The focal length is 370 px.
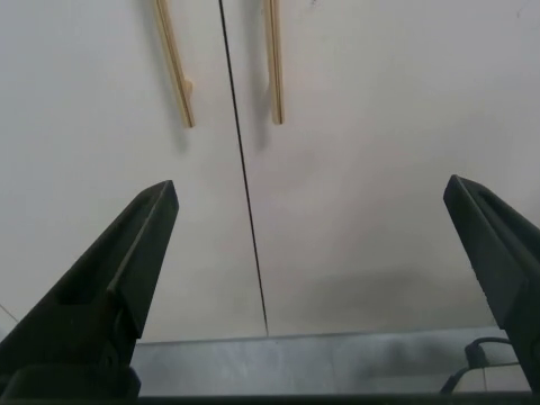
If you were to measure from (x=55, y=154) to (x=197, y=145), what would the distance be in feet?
0.421

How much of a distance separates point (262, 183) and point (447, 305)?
1.315 ft

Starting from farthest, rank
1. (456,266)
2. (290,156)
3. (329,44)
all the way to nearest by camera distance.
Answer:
1. (456,266)
2. (290,156)
3. (329,44)

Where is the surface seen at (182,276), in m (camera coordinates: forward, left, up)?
(0.480, 0.114, -0.096)

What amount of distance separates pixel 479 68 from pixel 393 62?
0.074 meters

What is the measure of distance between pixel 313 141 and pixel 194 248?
0.200 meters

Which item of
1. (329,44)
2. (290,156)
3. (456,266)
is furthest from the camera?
(456,266)

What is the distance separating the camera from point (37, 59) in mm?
275

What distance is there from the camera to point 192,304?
0.533m

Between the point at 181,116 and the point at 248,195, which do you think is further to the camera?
the point at 248,195

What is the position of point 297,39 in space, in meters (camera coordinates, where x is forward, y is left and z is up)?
(0.270, -0.020, 0.121)

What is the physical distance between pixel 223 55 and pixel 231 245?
9.01 inches

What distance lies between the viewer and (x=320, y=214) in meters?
0.406

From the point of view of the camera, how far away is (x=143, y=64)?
0.920 feet

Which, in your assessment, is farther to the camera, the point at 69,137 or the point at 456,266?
the point at 456,266

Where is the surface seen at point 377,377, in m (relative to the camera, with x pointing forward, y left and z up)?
(0.685, -0.206, -0.337)

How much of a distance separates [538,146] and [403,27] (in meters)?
0.203

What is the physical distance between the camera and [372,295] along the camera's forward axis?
1.765 feet

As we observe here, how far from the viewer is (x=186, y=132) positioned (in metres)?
0.324

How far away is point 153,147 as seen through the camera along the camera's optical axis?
335 millimetres

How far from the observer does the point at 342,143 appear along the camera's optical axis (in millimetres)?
339

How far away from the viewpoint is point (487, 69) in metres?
0.291

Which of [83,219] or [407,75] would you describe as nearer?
[407,75]
